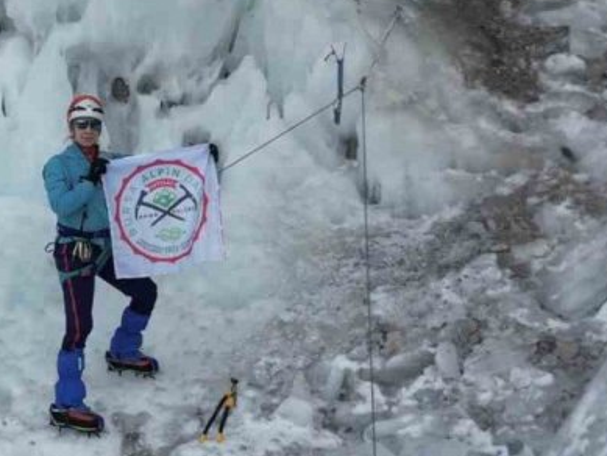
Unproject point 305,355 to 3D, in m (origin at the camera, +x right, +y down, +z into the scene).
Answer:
(0.00, 0.60, 5.45)

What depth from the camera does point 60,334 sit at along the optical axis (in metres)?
5.50

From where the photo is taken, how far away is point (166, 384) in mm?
5287

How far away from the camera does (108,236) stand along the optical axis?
4.96m

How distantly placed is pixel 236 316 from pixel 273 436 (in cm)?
97

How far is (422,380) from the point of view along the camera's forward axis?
516 cm

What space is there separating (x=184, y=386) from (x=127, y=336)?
0.36m

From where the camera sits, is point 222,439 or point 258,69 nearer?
point 222,439

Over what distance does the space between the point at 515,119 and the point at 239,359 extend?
2327mm

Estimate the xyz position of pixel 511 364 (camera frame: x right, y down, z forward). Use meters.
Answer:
(0.90, 0.60, 5.19)

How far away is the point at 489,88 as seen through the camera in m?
6.87

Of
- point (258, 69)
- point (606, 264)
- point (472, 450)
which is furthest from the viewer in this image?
point (258, 69)

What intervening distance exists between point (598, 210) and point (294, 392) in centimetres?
201

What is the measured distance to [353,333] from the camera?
5.56 m

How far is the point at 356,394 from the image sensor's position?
202 inches

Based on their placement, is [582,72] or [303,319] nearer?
[303,319]

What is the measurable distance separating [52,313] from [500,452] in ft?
7.43

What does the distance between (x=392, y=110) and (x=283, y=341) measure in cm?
167

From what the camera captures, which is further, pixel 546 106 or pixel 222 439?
pixel 546 106

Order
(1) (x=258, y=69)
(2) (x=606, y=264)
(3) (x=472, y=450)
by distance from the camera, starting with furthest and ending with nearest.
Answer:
1. (1) (x=258, y=69)
2. (2) (x=606, y=264)
3. (3) (x=472, y=450)

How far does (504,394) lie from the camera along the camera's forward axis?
505cm

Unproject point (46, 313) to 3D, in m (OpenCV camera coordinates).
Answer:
(-1.30, 0.43, 5.60)

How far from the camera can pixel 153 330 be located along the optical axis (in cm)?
567
